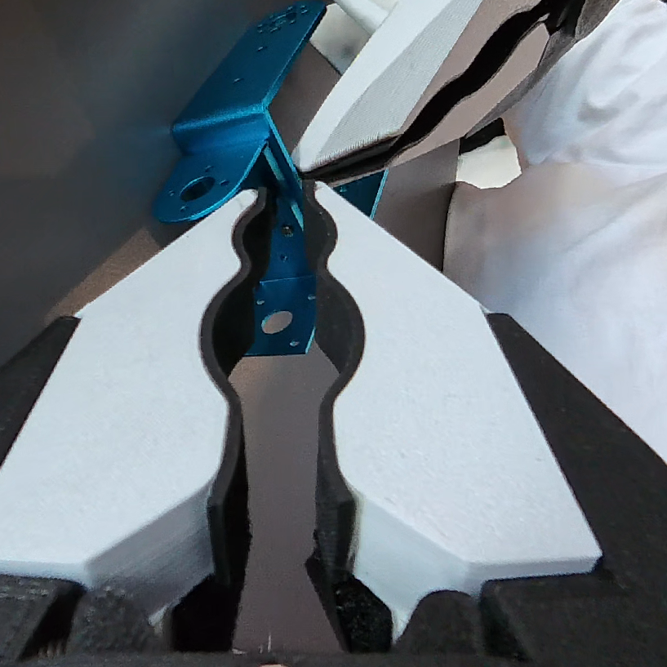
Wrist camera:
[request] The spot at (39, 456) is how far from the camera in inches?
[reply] ~3.0 inches
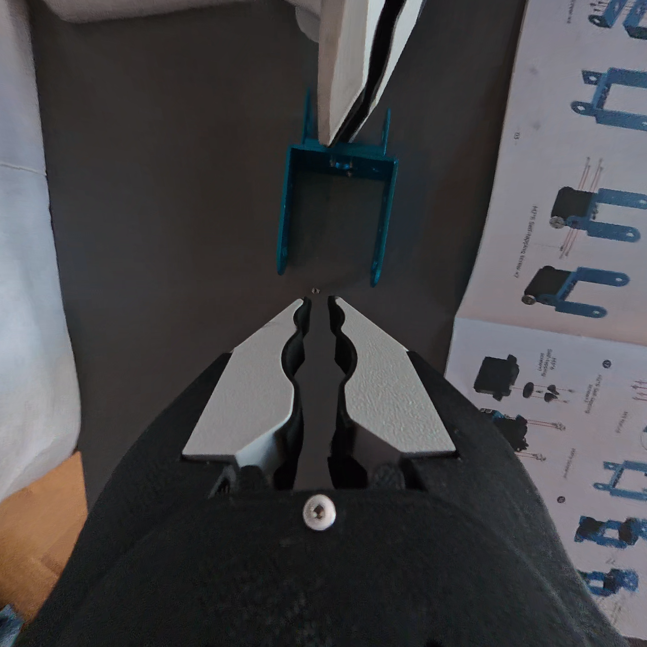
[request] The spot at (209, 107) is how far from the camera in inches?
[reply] ~6.2 inches
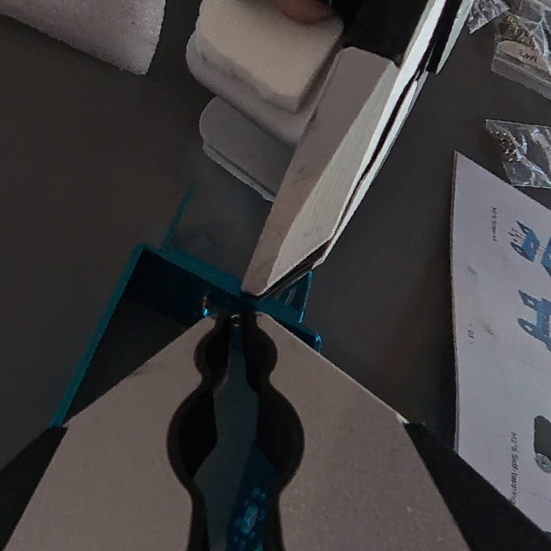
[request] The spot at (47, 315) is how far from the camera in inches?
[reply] ~5.8 inches
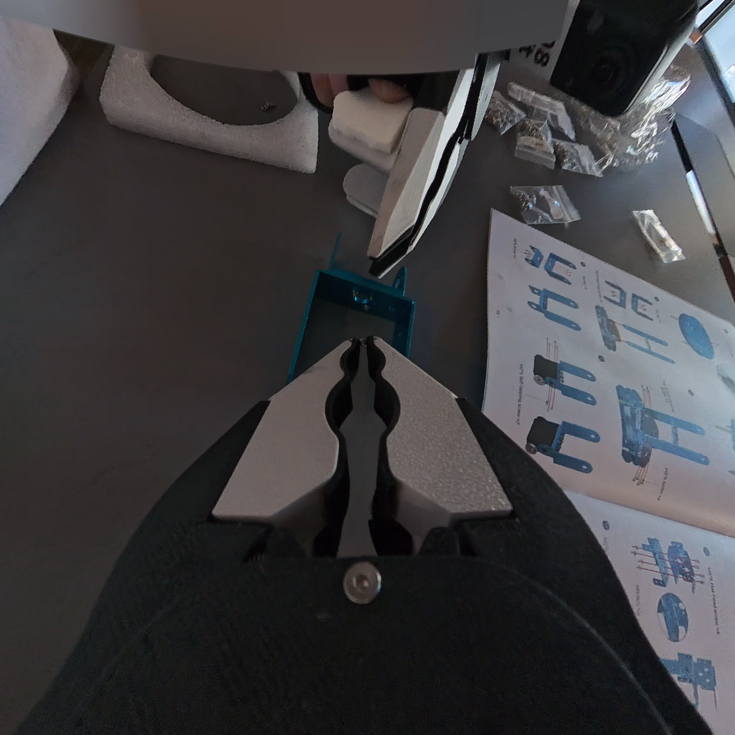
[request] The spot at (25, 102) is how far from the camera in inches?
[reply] ~5.8 inches
